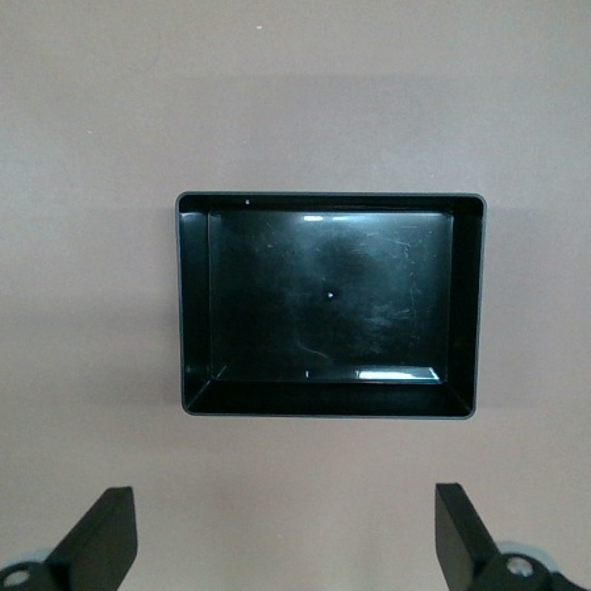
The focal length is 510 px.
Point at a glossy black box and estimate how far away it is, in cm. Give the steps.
Position in the image: (332, 304)
Edges: (181, 303), (478, 306)
Apparent size = √((478 - 181)² + (306 - 303)²) = 297 px
True size ≈ 33.5 cm
Distance = focal length · true size / apparent size = 510 · 33.5 / 297 = 57.5 cm
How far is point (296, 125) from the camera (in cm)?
60.8
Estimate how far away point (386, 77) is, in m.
0.597
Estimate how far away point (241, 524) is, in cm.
68.6
